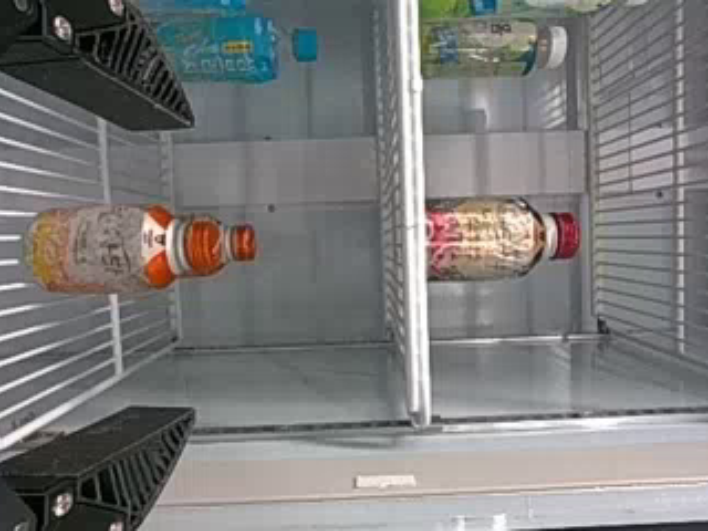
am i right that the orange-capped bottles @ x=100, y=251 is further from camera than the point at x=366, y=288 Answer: no
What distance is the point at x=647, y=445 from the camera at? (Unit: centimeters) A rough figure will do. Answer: 31 centimeters
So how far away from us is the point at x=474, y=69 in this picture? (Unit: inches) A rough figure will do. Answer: 19 inches
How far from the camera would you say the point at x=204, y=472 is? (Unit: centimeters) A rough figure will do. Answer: 30 centimeters
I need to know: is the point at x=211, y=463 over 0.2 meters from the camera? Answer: yes
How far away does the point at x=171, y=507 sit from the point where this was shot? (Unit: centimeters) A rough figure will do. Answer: 27 centimeters
